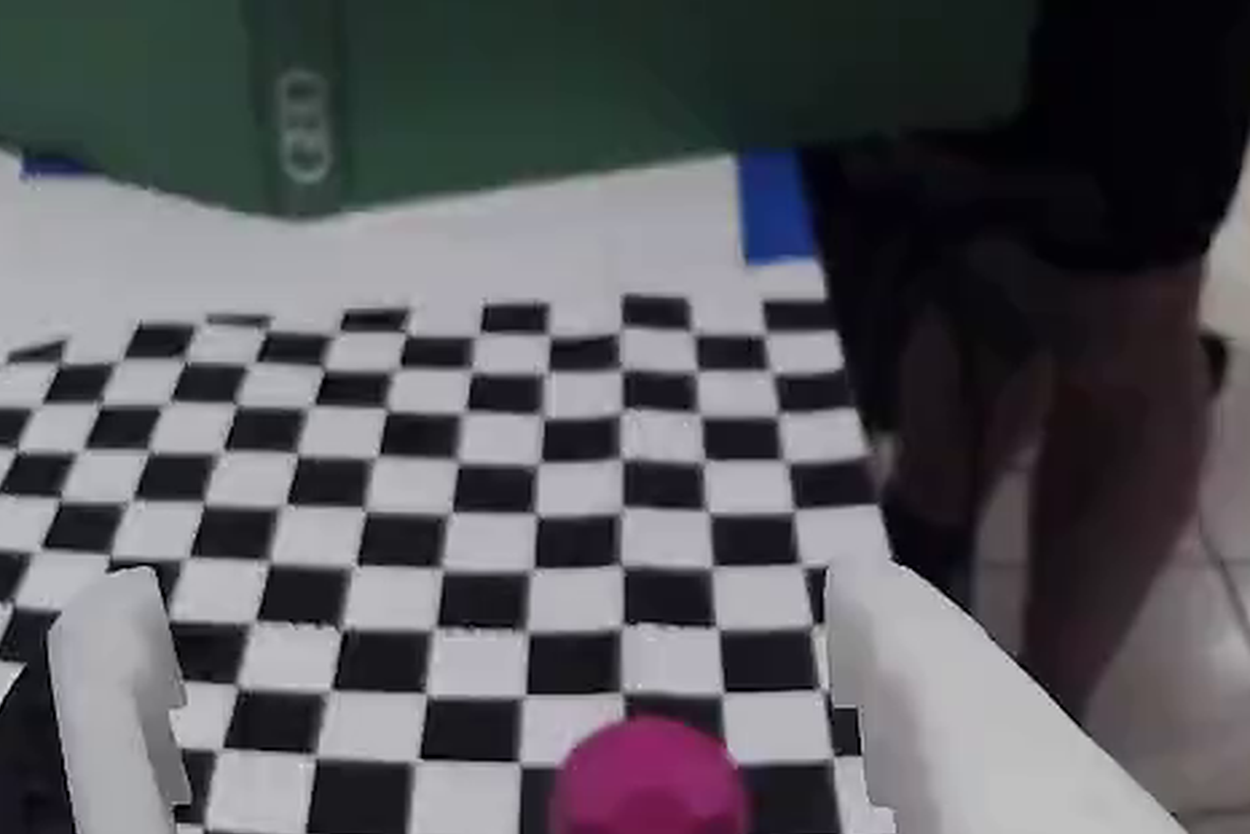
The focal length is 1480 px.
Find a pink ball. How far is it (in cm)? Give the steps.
Position in the image: (647, 803)
Opposite edges: (551, 813), (747, 813)
Size in the image = 747 - 551 = 196 px
Actual size ≈ 3.2 cm
Distance from the camera = focal length · actual size / size in the image = 1480 · 3.2 / 196 = 24.2 cm
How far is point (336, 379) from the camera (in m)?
0.383
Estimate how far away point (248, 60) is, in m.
0.427
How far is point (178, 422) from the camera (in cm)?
36.1
